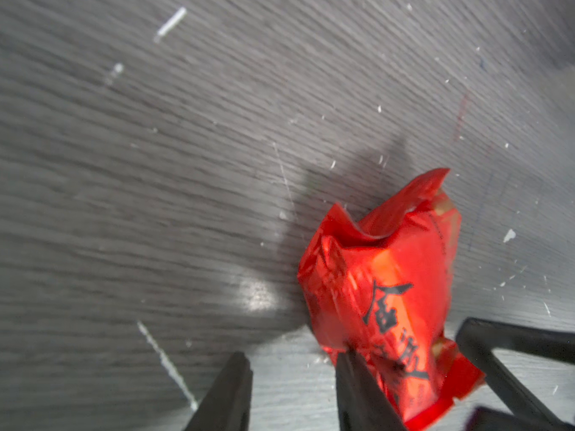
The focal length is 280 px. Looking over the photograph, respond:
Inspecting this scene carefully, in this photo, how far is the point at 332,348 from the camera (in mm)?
98

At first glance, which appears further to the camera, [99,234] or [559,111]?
[559,111]

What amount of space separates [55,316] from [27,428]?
2.9 centimetres

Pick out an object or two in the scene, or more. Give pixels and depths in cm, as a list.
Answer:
- red tea bag (381, 299): 8.0 cm

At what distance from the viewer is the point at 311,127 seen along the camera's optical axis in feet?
0.296

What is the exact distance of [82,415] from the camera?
7.8cm

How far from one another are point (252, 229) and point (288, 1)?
62 millimetres

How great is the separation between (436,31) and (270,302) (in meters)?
0.110

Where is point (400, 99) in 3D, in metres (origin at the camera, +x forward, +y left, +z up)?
(0.104, -0.041, 0.040)

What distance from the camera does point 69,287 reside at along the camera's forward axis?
70 millimetres

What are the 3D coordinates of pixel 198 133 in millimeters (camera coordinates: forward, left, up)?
(76, 24, 21)

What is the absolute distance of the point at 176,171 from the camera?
0.075 m

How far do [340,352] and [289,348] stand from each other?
0.77 inches

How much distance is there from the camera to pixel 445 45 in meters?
0.108

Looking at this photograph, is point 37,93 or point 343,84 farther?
point 343,84

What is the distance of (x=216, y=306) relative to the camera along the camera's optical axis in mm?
89

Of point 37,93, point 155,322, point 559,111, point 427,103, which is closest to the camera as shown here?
point 37,93

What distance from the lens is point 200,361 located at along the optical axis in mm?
91
